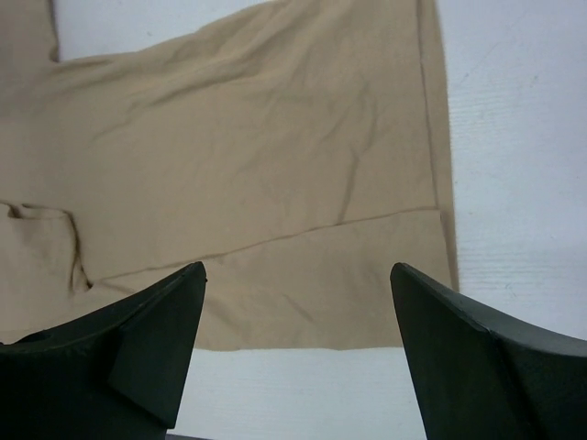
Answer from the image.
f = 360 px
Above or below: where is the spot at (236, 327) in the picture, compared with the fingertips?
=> below
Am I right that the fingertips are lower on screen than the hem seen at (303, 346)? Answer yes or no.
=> no
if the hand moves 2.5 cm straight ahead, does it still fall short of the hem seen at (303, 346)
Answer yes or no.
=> yes
